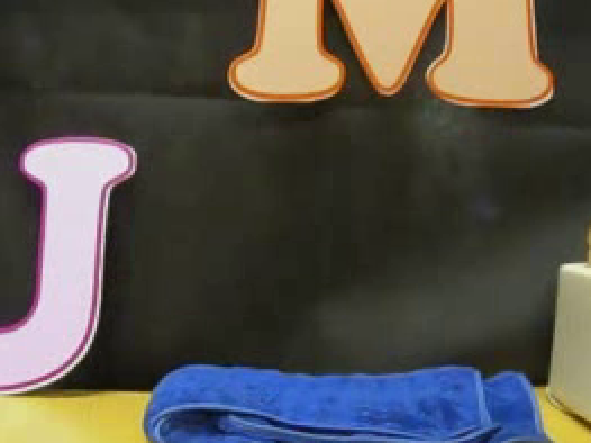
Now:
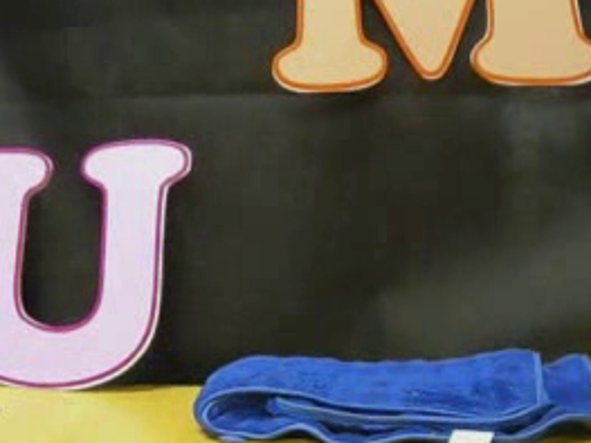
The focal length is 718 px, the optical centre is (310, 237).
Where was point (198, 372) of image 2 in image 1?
[136, 379]
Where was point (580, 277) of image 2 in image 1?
[517, 298]
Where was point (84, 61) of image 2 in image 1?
[29, 51]
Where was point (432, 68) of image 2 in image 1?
[388, 84]
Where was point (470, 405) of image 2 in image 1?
[419, 425]
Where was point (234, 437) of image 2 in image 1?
out of view
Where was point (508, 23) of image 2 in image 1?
[467, 42]
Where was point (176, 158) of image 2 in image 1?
[120, 159]
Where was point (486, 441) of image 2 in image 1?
out of view
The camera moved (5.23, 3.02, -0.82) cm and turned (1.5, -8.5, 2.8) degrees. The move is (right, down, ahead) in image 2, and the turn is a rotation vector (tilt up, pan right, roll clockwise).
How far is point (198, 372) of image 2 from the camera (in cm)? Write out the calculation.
In image 1: (136, 379)
Lens distortion: too large to triangulate
Estimated depth: about 76.6 cm
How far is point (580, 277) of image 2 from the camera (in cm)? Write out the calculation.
In image 1: (517, 298)
Lens distortion: too large to triangulate
Estimated depth: about 75.2 cm
